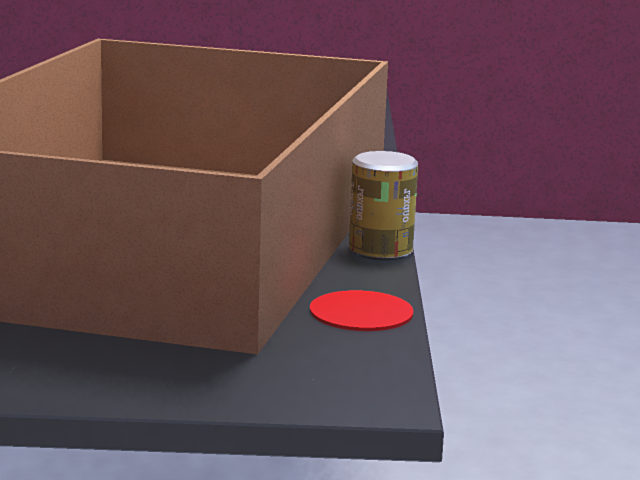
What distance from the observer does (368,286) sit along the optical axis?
58.96 inches

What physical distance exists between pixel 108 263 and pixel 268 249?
15.2 cm

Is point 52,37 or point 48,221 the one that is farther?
point 52,37

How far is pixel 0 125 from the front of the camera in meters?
1.620

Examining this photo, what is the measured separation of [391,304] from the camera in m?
1.437

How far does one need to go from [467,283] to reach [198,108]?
6.619 feet

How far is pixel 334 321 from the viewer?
1.386m

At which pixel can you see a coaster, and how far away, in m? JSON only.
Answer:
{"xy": [361, 310], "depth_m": 1.417}

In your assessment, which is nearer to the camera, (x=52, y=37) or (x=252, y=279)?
(x=252, y=279)

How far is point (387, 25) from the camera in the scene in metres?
4.240

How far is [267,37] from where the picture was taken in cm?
426.9

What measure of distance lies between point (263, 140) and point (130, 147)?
0.191 metres

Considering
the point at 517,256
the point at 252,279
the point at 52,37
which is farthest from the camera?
the point at 52,37

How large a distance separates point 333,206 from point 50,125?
412 millimetres

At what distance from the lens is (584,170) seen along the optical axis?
4.348 m

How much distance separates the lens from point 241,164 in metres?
1.895

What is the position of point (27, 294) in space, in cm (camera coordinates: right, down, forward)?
(-28.1, 5.2, 134.9)

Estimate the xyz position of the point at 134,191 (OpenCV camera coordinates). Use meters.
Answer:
(-0.171, -0.045, 1.290)
